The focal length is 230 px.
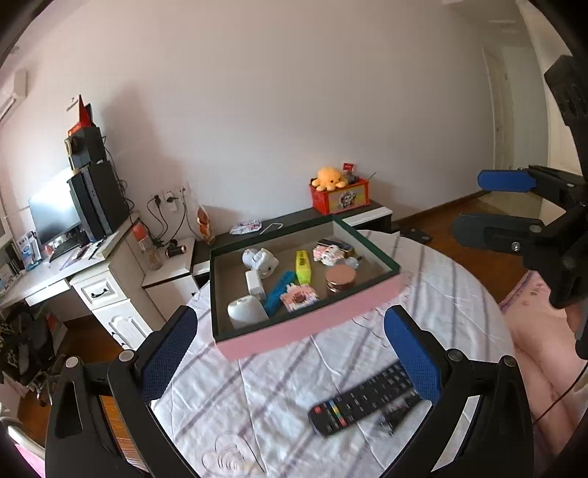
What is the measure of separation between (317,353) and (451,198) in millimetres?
2425

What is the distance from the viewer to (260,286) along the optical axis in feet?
1.142

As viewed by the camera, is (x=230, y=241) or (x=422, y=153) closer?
(x=230, y=241)

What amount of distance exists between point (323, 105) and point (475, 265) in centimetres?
152.2

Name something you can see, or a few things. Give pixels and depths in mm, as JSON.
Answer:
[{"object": "clothed table", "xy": [257, 404], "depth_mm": 216}]

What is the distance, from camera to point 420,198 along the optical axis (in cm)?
176.7

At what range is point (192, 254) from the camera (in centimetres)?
114.9

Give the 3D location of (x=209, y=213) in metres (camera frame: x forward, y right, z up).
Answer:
(1.308, -0.477, 0.174)

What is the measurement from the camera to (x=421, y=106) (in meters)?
1.393

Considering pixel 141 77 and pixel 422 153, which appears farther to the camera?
pixel 422 153

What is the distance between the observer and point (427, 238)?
157.2cm

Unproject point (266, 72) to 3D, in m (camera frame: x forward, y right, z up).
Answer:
(1.046, -0.127, 0.979)

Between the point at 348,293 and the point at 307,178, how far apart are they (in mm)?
1210

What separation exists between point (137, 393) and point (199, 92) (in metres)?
1.366

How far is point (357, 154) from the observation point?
4.680 feet

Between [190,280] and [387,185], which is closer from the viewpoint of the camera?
[190,280]

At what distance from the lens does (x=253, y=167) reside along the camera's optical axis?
127.3cm

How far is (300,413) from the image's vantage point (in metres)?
0.199
